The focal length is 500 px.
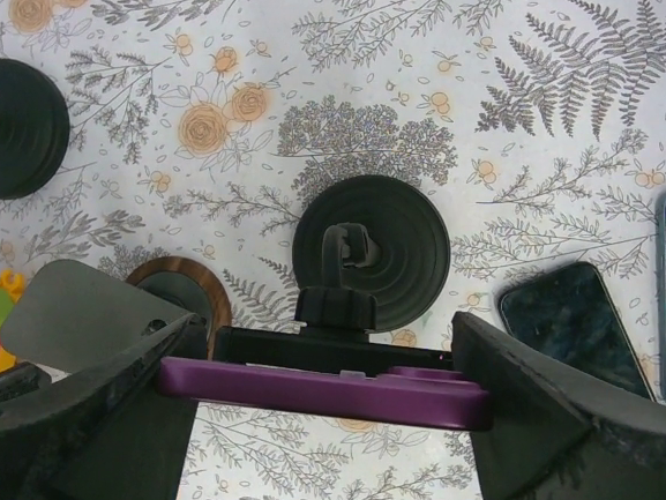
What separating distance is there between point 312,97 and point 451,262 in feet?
0.525

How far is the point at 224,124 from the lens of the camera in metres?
0.385

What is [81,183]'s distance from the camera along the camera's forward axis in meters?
0.399

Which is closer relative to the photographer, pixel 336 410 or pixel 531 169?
pixel 336 410

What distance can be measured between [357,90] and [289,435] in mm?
262

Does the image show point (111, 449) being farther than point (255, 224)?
No

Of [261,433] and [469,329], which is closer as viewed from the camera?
[469,329]

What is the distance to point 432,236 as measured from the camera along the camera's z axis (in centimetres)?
34.8

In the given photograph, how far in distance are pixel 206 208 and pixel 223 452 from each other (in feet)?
0.613

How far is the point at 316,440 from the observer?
1.203 ft

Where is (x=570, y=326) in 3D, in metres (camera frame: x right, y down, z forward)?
(0.162, 0.052, 0.337)

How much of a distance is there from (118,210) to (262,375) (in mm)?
334

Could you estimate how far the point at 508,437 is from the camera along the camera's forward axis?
0.099 m

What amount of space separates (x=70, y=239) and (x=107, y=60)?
14.6 cm

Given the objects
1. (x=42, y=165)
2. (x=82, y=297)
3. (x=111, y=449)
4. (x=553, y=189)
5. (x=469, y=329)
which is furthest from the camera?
(x=42, y=165)

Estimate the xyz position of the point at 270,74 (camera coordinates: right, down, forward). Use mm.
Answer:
(-47, -133, 381)

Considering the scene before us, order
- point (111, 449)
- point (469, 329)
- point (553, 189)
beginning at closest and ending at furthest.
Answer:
point (111, 449), point (469, 329), point (553, 189)

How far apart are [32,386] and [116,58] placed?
0.976ft

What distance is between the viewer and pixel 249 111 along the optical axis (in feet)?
1.254

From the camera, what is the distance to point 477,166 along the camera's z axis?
358mm

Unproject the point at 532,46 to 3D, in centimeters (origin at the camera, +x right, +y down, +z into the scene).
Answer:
(14.1, -14.4, 35.6)

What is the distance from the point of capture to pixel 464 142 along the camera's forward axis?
1.181 ft

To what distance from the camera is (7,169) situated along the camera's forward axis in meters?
0.390
